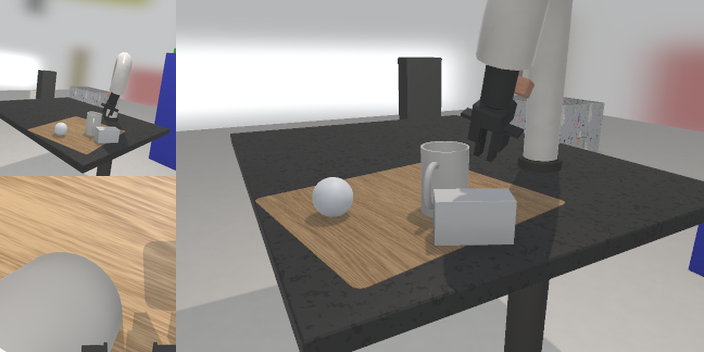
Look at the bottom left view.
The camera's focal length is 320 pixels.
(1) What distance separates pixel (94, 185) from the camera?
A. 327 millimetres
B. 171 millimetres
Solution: B.
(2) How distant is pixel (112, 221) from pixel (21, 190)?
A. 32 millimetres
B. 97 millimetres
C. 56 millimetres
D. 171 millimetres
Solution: C.
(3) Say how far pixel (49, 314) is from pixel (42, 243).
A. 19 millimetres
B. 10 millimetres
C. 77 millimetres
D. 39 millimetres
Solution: C.
